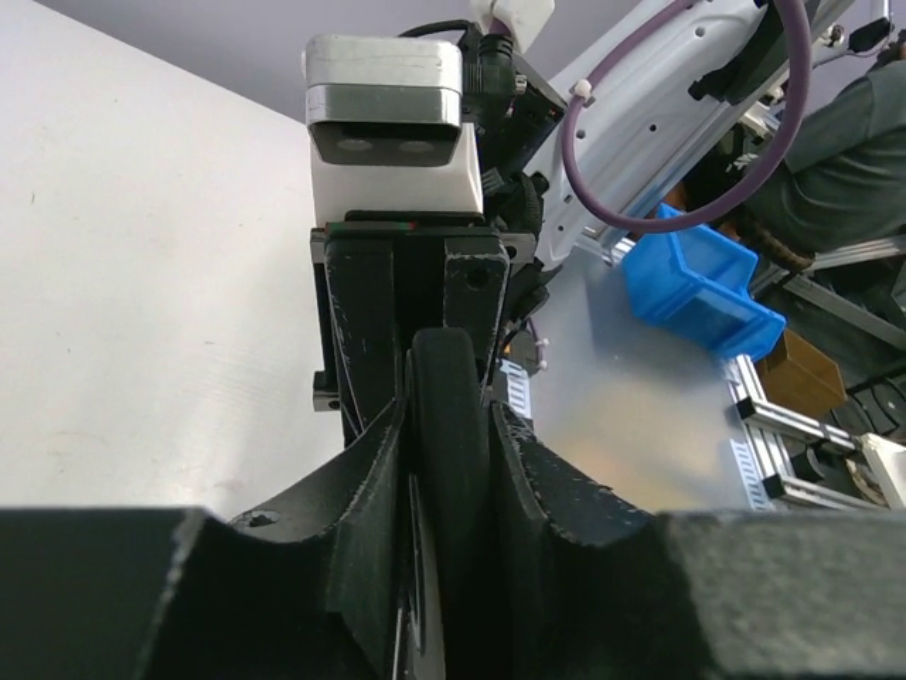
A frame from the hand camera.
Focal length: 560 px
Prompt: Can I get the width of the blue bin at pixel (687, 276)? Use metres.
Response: ~0.254 metres.

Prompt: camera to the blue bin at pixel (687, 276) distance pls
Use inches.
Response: ~30.2 inches.

